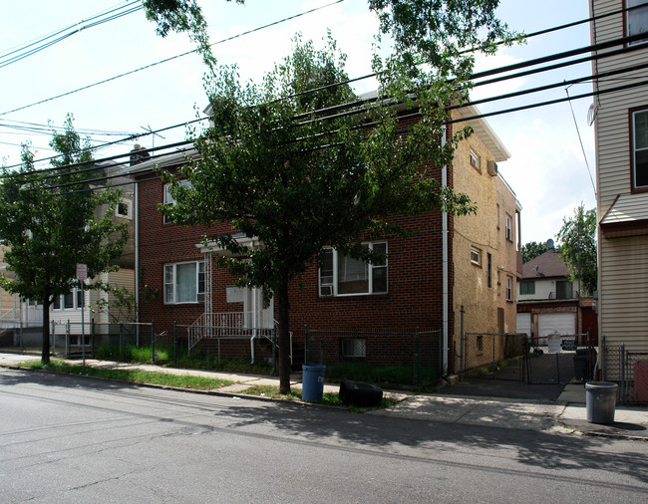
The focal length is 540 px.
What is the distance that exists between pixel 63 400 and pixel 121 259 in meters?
12.9

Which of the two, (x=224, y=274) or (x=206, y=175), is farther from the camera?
(x=224, y=274)

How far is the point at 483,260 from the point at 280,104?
31.8ft

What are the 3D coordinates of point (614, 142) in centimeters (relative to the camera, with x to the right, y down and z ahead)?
(679, -255, 1256)

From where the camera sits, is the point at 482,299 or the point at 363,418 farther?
the point at 482,299

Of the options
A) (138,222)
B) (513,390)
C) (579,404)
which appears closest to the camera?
(579,404)

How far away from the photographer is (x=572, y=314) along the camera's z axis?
118 ft

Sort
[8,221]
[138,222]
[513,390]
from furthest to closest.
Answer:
[138,222], [8,221], [513,390]

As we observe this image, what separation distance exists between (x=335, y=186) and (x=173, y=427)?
564 centimetres

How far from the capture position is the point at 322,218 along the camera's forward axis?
1115 centimetres

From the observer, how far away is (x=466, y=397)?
12234 mm

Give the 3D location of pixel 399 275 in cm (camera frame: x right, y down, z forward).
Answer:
(210, 66, 1504)

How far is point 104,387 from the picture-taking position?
13492 mm

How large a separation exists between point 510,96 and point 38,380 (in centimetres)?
1360

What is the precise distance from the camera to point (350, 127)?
38.3 feet

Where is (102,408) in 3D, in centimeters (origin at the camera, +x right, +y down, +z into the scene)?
(-425, 301, 1030)

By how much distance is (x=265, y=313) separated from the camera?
709 inches

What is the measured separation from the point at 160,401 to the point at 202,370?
16.3 ft

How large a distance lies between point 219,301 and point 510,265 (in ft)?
41.5

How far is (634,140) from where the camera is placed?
12.4 m

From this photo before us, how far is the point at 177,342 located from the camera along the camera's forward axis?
19500 millimetres

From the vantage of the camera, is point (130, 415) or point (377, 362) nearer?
point (130, 415)

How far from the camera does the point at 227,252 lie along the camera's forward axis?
18.9 metres
